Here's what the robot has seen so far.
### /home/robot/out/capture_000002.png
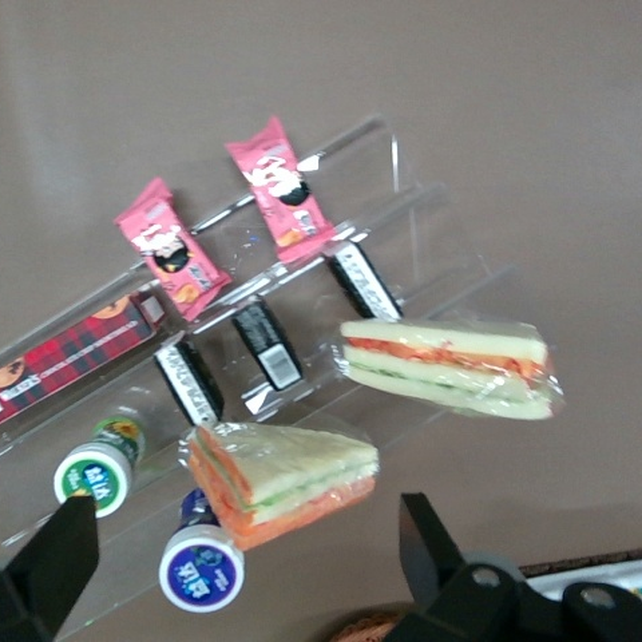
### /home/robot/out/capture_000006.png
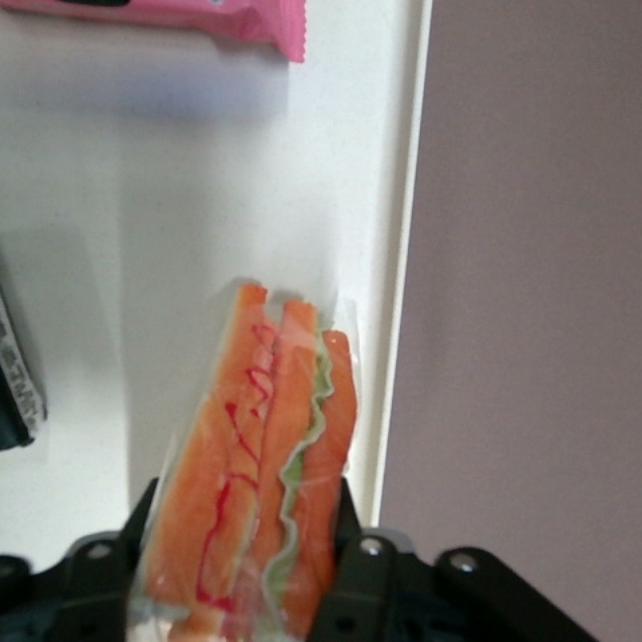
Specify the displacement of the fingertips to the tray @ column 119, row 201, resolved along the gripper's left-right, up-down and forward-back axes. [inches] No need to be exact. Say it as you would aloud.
Left: two inches, up: four inches, forward: two inches.
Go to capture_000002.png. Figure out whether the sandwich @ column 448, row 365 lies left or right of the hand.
Right.
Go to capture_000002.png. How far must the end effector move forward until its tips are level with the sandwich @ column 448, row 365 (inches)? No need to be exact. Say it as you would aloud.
Seven inches.
